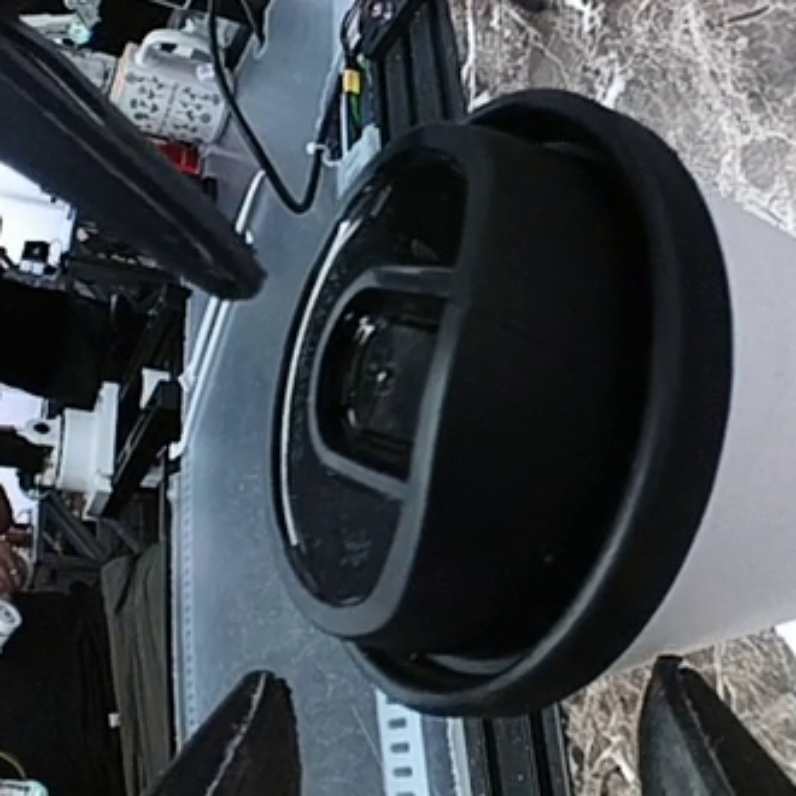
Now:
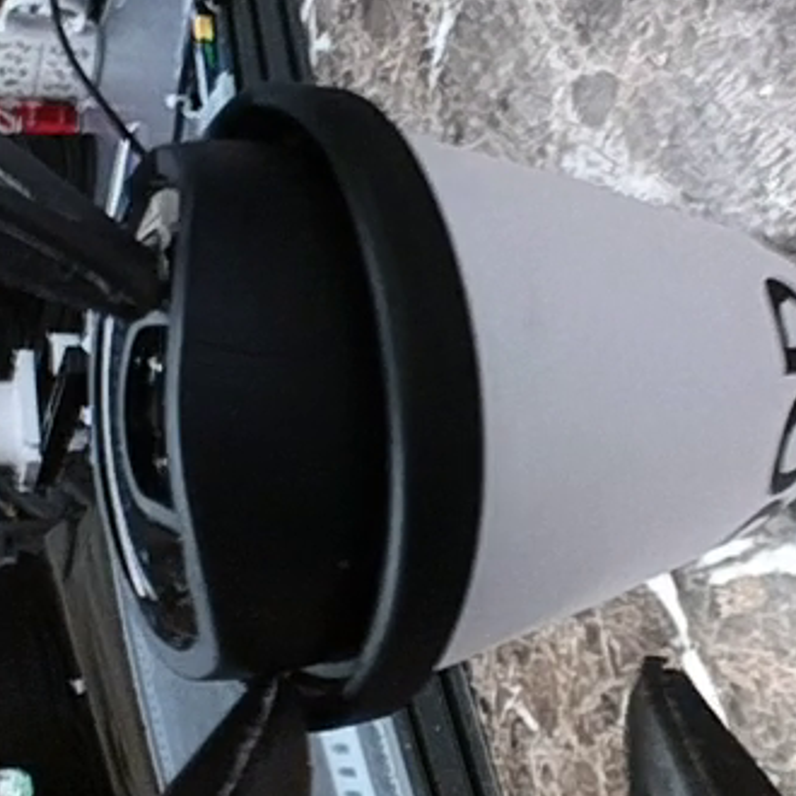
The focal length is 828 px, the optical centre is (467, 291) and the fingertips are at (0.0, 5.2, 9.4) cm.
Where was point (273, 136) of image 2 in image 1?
[541, 139]
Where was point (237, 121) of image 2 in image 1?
[505, 119]
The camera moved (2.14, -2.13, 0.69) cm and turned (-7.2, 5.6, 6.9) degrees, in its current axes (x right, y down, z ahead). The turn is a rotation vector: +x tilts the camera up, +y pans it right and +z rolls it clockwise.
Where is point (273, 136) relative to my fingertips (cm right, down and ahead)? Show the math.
Same point in image 1: (541, 139)
Lens distortion: small
With the camera's turn undone = (541, 139) rotated by (7.2, -5.6, -6.9) degrees = (435, 26)
Parallax in x = 435 − 273 = 162 px
Pixels from centre = 435 − 467 = -32 px
Depth = (focal length × move right − pixels from centre × move ahead) / parallax = (828 × 2.14 − (-32) × 0.69) / 162 = (1771.92 − (-22.08)) / 162 = 1794 / 162 = 11.1 cm
Right of the camera = (x − centre x) × depth / focal length = (273 − 467) × 11.1 / 828 = -2.6 cm
Down from the camera = (y − centre y) × depth / focal length = (136 − 291) × 11.1 / 828 = -2.1 cm
Offset = (right, down, depth) − fingertips = (-2.6, -2.1, 11.1) − (0.0, 5.2, 9.4) = (-2.6, -7.3, 1.7) cm
Would the fingertips close on that exact spot? no
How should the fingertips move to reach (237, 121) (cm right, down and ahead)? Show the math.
Same point in image 1: (505, 119)
Lens distortion: small
With the camera's turn undone = (505, 119) rotated by (7.2, -5.6, -6.9) degrees = (396, 8)
Parallax in x = 396 − 237 = 159 px
Pixels from centre = 396 − 467 = -71 px
Depth = (focal length × move right − pixels from centre × move ahead) / parallax = (828 × 2.14 − (-71) × 0.69) / 159 = (1771.92 − (-48.99)) / 159 = 1820.91 / 159 = 11.5 cm
Right of the camera = (x − centre x) × depth / focal length = (237 − 467) × 11.5 / 828 = -3.2 cm
Down from the camera = (y − centre y) × depth / focal length = (121 − 291) × 11.5 / 828 = -2.4 cm
Offset = (right, down, depth) − fingertips = (-3.2, -2.4, 11.5) − (0.0, 5.2, 9.4) = (-3.2, -7.6, 2.1) cm
Would the fingertips close on that exact spot? no
